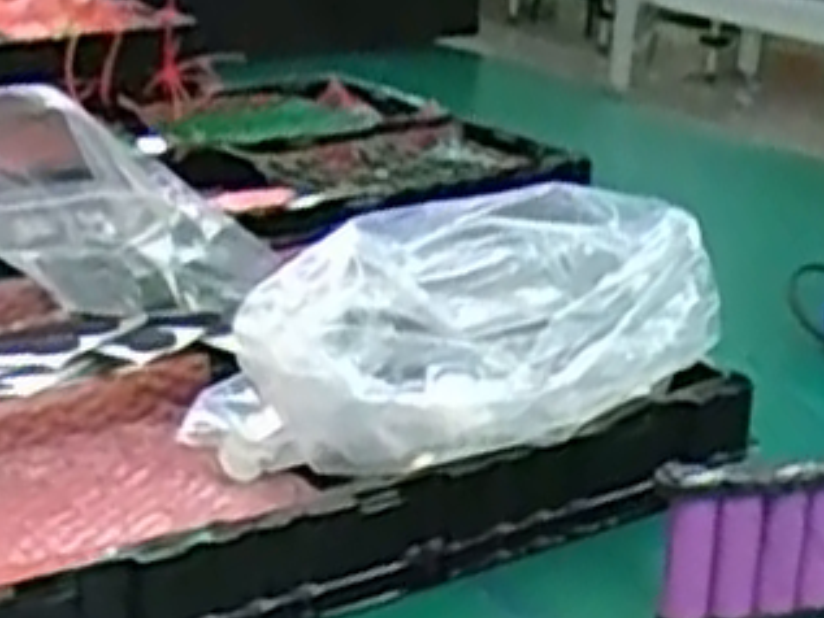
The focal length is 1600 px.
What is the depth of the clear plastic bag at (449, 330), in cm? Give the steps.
Endpoints: (181, 422), (719, 302)
Real size: about 26.2 cm
Size in pixels = sqrt((719 - 181)^2 + (422 - 302)^2) = 551 px
Distance = focal length * real size / size in pixels = 1600 * 26.2 / 551 = 76.1 cm
